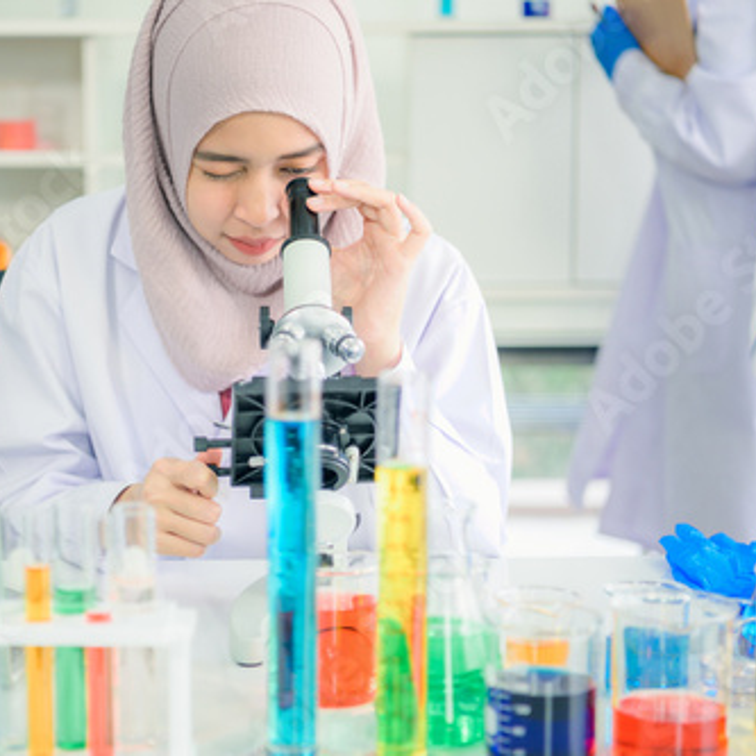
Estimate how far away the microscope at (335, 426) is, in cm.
100.1
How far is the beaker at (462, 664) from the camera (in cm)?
85.0
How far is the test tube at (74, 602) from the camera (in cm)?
77.8
